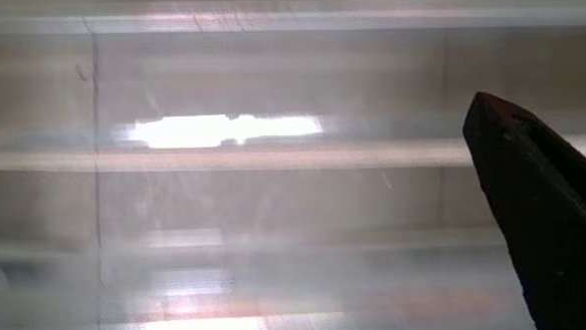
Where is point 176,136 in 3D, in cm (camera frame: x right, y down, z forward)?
(-5.9, -1.5, 31.8)

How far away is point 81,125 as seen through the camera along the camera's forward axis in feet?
1.016

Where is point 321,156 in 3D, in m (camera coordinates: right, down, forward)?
(0.013, -0.005, 0.333)

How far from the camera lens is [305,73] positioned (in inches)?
12.67

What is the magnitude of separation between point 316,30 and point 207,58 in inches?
2.17

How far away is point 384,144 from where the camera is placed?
33.7 centimetres

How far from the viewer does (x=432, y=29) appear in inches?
12.91

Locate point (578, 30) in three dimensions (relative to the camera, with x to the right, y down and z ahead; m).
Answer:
(0.137, -0.067, 0.341)

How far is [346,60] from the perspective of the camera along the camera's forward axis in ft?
1.063

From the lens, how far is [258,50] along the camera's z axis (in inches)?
12.37

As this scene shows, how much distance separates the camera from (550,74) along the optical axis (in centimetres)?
34.3

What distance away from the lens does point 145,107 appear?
1.024ft

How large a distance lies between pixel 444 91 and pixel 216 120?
0.375 ft

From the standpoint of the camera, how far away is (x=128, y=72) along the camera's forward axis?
1.001ft
